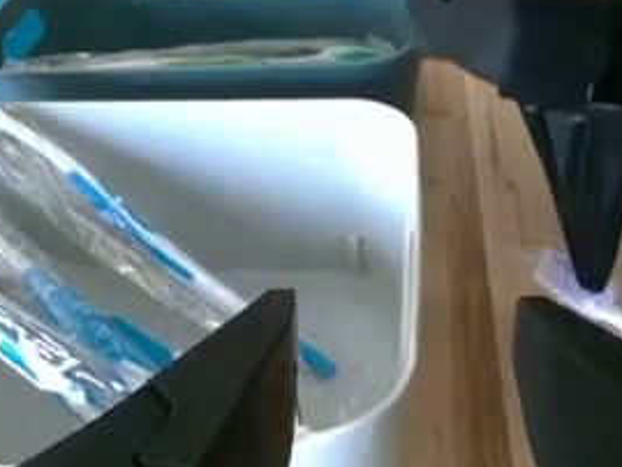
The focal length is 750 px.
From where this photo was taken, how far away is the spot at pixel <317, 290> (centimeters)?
30.7 centimeters
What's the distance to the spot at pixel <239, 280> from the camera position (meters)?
0.314 meters
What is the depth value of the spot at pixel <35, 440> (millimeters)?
266 millimeters
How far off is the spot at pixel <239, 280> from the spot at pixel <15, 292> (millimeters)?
91 millimeters
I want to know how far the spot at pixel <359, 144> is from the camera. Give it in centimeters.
27.2 centimeters
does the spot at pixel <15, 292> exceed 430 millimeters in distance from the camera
No
